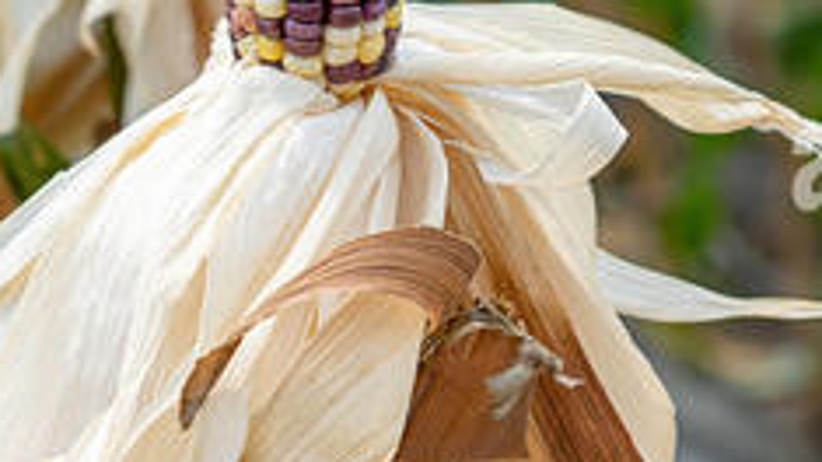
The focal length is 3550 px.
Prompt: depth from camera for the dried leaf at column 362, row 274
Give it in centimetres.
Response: About 84.7cm.

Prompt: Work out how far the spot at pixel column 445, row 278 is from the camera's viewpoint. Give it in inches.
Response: Looks like 33.9in.

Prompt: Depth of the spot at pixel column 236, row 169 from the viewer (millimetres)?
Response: The camera is 881mm from the spot at pixel column 236, row 169.

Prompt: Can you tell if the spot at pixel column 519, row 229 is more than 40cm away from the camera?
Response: Yes.

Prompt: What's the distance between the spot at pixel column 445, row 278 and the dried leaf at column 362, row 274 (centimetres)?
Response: 2.5cm

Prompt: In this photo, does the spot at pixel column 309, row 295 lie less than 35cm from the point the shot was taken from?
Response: No.

